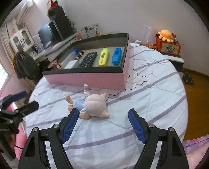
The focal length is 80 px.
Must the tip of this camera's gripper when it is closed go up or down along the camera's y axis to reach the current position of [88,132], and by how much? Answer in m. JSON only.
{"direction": "down", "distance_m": 0.041}

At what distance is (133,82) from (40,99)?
29.4cm

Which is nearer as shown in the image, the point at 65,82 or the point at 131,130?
the point at 131,130

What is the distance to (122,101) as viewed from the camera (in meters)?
0.148

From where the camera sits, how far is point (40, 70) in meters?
1.030

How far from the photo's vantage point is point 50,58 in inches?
34.63

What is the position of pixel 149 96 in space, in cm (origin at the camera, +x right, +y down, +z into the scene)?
(8.8, 1.5, 13.7)

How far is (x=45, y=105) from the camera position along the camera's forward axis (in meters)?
0.195

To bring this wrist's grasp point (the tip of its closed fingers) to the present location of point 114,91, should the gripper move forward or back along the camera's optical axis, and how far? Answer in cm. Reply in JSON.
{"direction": "forward", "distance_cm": 3.9}

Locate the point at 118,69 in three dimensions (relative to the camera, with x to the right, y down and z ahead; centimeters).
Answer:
(2.5, -3.3, 12.9)

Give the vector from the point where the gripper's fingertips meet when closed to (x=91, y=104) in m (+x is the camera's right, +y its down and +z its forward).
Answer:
(-0.019, -0.013, -0.004)

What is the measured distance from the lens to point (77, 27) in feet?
3.082

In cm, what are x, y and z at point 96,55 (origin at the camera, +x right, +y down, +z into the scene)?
(-2.5, -12.5, 27.4)

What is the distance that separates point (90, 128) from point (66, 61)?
0.927ft

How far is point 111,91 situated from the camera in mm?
169

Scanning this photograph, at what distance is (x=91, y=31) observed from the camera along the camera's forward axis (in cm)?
95.0

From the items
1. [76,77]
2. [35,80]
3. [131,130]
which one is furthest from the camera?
[35,80]

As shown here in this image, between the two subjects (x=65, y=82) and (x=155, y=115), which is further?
(x=65, y=82)

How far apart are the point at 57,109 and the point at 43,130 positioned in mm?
127

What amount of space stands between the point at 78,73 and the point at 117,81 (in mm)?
85

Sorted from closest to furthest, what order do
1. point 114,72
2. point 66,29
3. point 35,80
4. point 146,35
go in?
point 114,72 → point 146,35 → point 66,29 → point 35,80

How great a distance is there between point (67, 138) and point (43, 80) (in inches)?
13.59

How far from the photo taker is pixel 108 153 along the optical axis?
3.74 inches

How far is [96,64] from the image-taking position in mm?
245

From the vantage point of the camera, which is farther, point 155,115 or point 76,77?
point 76,77

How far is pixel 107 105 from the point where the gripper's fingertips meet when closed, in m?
0.024

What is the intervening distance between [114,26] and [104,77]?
107.0cm
